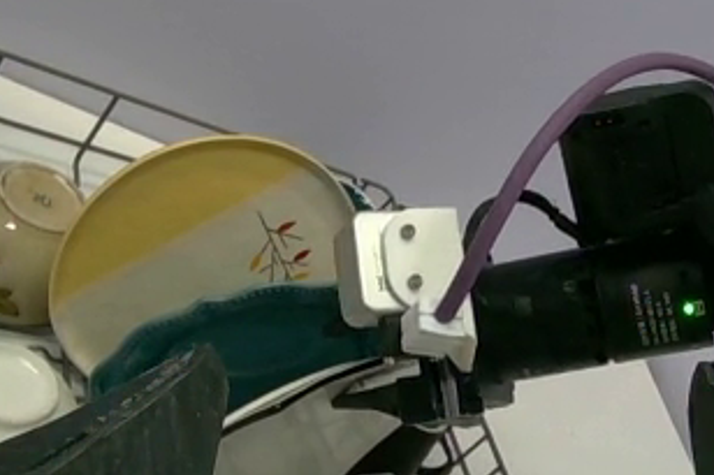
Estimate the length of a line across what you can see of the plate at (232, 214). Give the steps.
Actual size ≈ 19.4 cm
Edges: (48, 290), (336, 181)
Size in the image = √((336 - 48)² + (290 - 181)²) = 308 px
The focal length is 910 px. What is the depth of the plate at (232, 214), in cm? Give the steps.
Distance = focal length × actual size / size in the image = 910 × 19.4 / 308 = 57.3 cm
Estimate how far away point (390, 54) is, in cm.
82.6
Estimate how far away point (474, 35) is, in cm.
83.2
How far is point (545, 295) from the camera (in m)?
0.400
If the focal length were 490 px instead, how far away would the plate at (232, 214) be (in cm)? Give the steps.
Distance = focal length × actual size / size in the image = 490 × 19.4 / 308 = 30.9 cm
